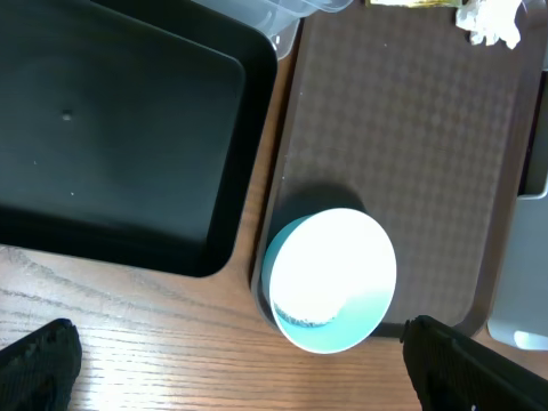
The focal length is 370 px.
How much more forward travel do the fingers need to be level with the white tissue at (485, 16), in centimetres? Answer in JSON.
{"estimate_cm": 33.1}

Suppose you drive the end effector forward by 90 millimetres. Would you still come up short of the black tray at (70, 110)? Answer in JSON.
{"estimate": true}

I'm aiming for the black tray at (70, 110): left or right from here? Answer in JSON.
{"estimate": "left"}

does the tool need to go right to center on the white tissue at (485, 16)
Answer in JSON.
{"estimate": true}

